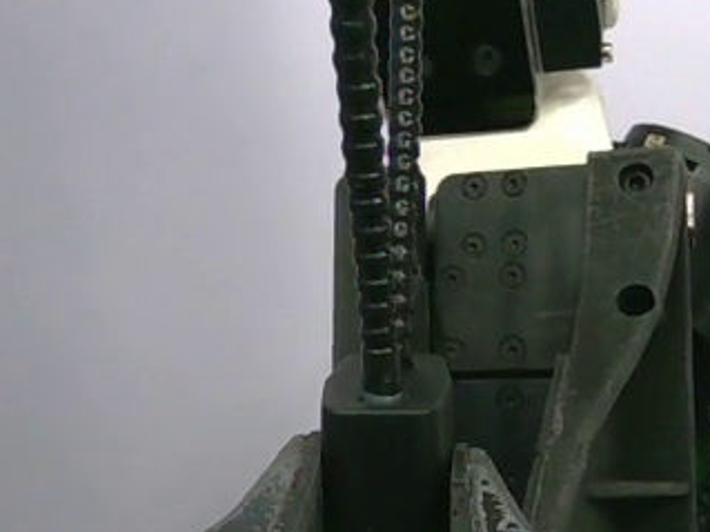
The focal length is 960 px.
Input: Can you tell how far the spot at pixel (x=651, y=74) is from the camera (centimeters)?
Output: roughly 75.5 centimetres
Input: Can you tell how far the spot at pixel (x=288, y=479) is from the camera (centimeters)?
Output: roughly 11.9 centimetres
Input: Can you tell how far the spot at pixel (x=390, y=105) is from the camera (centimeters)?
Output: roughly 13.6 centimetres
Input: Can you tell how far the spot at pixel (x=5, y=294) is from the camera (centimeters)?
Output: roughly 89.0 centimetres
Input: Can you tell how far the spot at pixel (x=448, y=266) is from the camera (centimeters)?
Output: roughly 23.5 centimetres
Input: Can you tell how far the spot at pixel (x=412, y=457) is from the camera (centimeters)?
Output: roughly 12.6 centimetres
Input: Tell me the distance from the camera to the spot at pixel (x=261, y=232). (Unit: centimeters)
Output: roughly 81.9 centimetres
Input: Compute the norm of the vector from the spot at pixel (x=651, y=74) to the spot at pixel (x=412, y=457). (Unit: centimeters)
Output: roughly 69.1 centimetres
